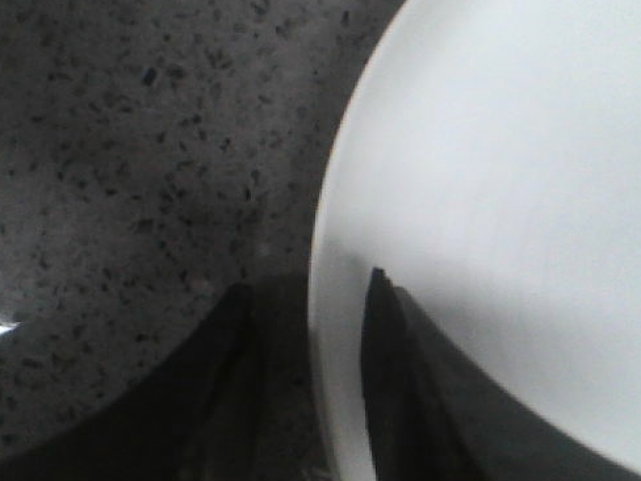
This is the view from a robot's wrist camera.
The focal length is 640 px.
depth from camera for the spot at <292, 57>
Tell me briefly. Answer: Somewhere near 5.2 in.
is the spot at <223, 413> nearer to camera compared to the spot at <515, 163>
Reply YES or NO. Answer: YES.
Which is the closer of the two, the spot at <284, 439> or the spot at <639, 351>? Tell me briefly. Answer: Should be the spot at <284, 439>.
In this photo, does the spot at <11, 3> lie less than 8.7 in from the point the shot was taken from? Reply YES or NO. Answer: YES.
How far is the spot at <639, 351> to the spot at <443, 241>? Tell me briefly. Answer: Around 2.3 in.
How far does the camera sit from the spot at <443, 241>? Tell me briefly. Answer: Somewhere near 5.6 in.
